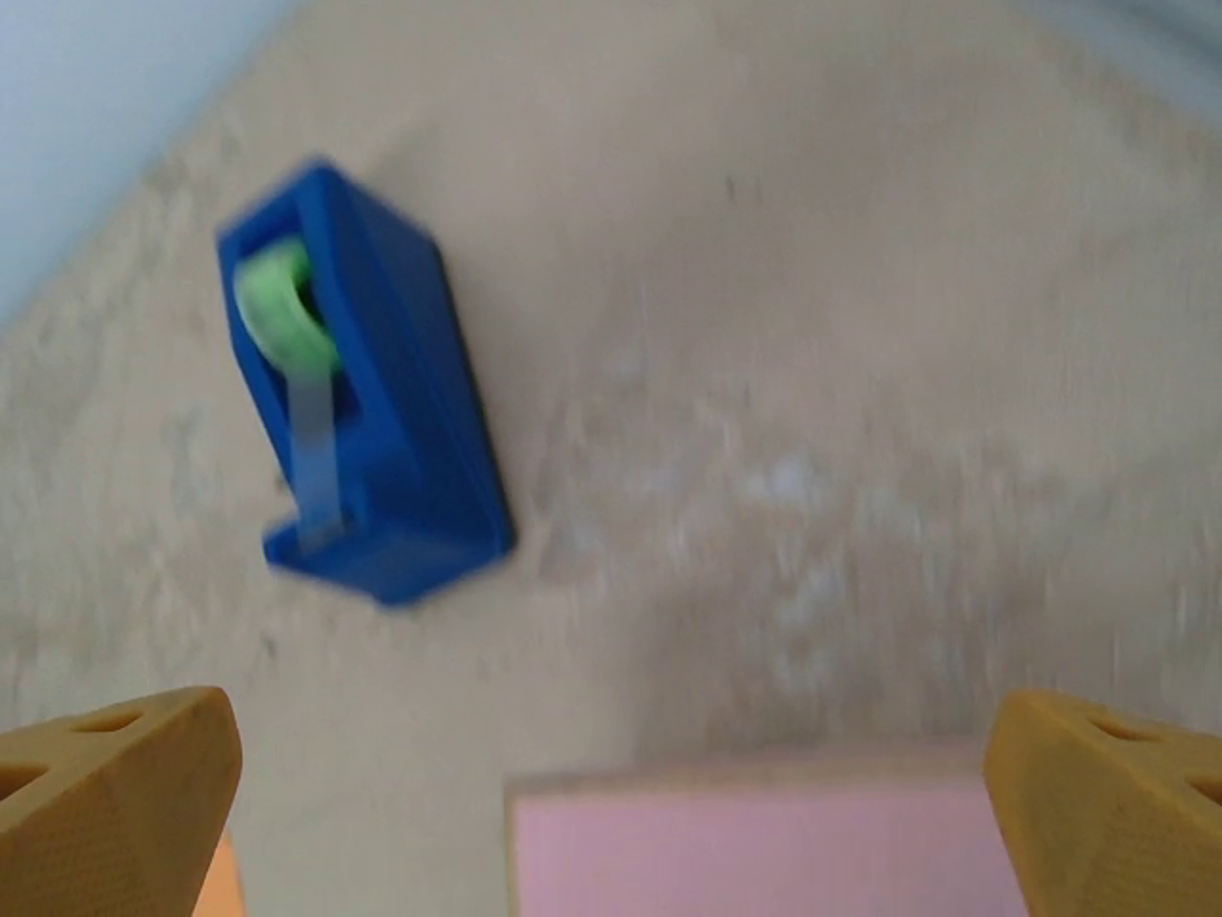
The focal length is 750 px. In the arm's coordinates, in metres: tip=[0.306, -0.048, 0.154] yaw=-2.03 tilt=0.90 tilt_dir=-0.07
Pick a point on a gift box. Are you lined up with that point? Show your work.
Gift box: at (764, 841)
Going straight down, the gripper lands at: (828, 722)
Gap right in the picture ≈ -0.001 m
Gap up in the picture ≈ -0.023 m
Picture right, in the arm's axes = (cos(yaw), sin(yaw)) = (cos(-2.03), sin(-2.03)) = (-0.443, -0.896)
Picture up, in the arm's axes = (-sin(yaw), cos(yaw)) = (0.896, -0.443)
Move = gap right · picture right + gap up · picture up = -0.001 · (-0.443, -0.896) + (-0.023) · (0.896, -0.443) = (-0.020, 0.011) m
New position = tip + move = (0.306, -0.048) + (-0.020, 0.011) = (0.286, -0.037) m
Distance to move = √((-0.020)² + 0.011²) = 0.023 m
Lined up (within 0.02 m)? 0.023 ≥ 0.02, so no
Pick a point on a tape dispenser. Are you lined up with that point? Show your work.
Tape dispenser: at (365, 392)
Going straight down, the gripper lands at: (828, 722)
Gap right in the picture ≈ -0.127 m
Gap up in the picture ≈ 0.101 m
Picture right, in the arm's axes = (cos(yaw), sin(yaw)) = (cos(-2.03), sin(-2.03)) = (-0.443, -0.896)
Picture up, in the arm's axes = (-sin(yaw), cos(yaw)) = (0.896, -0.443)
Move = gap right · picture right + gap up · picture up = -0.127 · (-0.443, -0.896) + 0.101 · (0.896, -0.443) = (0.147, 0.069) m
New position = tip + move = (0.306, -0.048) + (0.147, 0.069) = (0.453, 0.021) m
Distance to move = √(0.147² + 0.069²) = 0.162 m
Lined up (within 0.02 m)? 0.162 ≥ 0.02, so no
